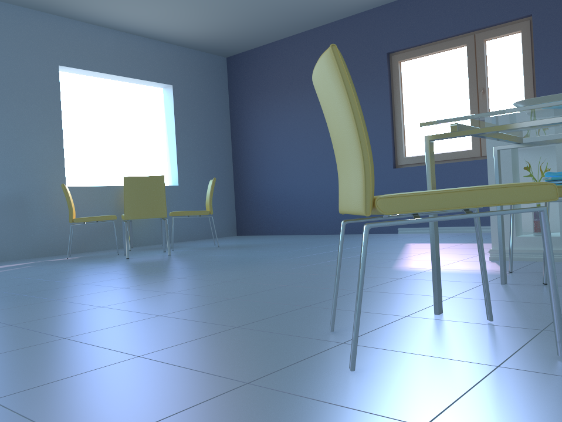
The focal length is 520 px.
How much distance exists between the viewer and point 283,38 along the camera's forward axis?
21.7ft

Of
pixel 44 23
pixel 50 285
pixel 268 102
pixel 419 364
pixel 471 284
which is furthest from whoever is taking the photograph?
pixel 268 102

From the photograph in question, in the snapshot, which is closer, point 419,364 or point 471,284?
point 419,364

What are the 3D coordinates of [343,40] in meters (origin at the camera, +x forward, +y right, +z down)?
(6.03, 0.72, -1.97)

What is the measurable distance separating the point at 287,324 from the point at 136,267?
7.42ft

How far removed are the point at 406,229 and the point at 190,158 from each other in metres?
2.89

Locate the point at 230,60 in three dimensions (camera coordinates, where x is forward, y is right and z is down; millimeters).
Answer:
(7232, -697, -2095)

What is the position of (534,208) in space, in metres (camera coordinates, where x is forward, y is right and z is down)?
(1.10, 0.54, 0.00)

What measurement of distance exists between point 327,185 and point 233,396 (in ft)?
17.5

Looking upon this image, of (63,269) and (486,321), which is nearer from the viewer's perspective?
(486,321)

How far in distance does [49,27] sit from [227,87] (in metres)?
2.53

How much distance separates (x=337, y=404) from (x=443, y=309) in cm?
86

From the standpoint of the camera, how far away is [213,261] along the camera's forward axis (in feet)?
12.3

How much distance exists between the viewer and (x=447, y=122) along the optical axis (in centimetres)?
153

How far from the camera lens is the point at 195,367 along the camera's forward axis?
1.20m

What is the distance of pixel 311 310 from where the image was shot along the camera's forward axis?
178cm

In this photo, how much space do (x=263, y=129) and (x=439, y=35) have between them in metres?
2.53

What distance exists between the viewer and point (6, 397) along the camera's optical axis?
107cm

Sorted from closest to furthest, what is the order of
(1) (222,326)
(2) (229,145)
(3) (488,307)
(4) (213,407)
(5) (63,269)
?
(4) (213,407)
(3) (488,307)
(1) (222,326)
(5) (63,269)
(2) (229,145)

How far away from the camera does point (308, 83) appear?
6380 mm

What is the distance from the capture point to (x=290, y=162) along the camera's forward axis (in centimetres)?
663

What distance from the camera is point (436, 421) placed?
840mm

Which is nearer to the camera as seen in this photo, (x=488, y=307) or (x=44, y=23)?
(x=488, y=307)
